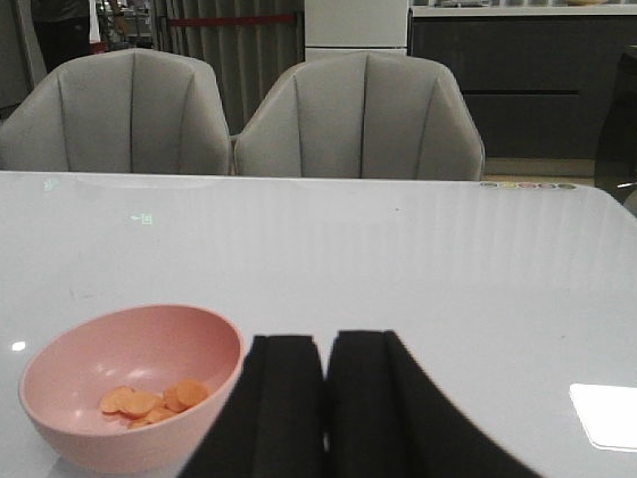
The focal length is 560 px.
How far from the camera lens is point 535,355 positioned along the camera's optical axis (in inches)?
18.07

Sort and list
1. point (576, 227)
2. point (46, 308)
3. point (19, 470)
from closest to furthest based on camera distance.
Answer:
point (19, 470) < point (46, 308) < point (576, 227)

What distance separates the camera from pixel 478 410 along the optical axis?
1.309 ft

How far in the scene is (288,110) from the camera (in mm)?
1144

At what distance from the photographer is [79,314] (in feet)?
1.71

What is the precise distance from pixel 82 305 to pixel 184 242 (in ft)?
0.52

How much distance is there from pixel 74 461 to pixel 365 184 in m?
0.62

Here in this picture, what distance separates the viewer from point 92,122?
47.53 inches

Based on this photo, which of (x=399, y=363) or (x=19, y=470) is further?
(x=19, y=470)

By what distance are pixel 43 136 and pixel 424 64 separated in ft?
2.64

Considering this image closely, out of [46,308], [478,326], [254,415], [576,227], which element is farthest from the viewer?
[576,227]

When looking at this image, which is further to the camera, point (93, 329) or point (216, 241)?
point (216, 241)

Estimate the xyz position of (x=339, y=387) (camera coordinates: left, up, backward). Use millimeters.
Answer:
(-4, -26, -101)

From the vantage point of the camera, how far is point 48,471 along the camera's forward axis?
13.75 inches

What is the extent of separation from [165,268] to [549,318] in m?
0.39

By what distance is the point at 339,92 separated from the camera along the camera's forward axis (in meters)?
1.16

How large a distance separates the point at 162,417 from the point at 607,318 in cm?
38.9

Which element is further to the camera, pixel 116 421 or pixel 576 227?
pixel 576 227

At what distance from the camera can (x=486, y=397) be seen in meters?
0.41

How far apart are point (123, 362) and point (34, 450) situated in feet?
0.25

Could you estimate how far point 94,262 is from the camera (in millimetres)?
624

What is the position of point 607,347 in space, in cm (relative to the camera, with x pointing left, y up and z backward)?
(-23.7, -8.9, -46.9)

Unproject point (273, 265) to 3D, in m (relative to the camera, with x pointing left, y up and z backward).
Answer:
(0.049, -0.029, -0.610)
